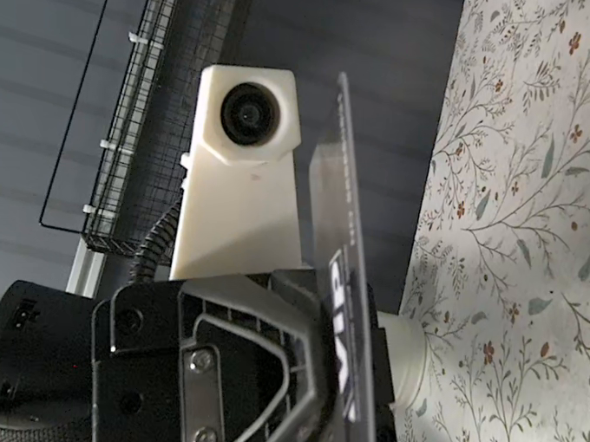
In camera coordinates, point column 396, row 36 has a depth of 77.9 cm.
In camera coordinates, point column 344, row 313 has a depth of 11.0 cm.
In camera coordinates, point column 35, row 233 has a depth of 73.5 cm.
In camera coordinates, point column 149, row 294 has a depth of 19.5 cm.
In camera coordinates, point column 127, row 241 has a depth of 73.1 cm.
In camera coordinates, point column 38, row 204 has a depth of 73.4 cm.
